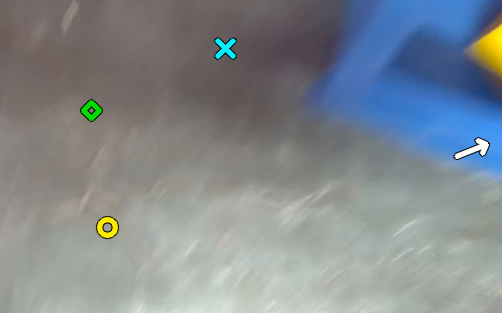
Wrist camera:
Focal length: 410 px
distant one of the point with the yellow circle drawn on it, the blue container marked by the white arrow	point with the yellow circle drawn on it
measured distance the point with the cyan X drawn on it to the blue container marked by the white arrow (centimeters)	11
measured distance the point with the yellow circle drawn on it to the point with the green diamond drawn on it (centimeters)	5
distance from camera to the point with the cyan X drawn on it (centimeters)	18
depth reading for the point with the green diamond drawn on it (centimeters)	18
